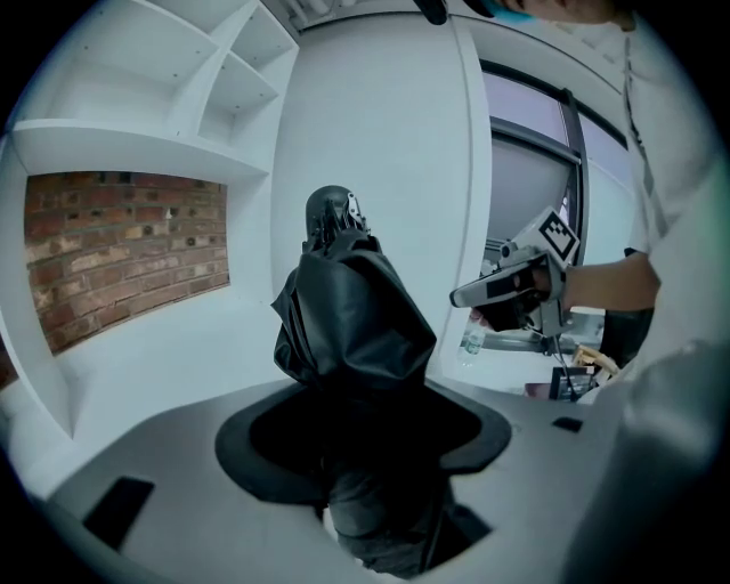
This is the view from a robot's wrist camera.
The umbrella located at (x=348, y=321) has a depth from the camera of 8.7cm.
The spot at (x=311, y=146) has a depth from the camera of 72.9cm.
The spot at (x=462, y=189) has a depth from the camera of 65.3cm.
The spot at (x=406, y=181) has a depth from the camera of 70.0cm.
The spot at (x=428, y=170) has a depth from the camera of 66.4cm.
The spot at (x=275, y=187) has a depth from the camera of 83.0cm.
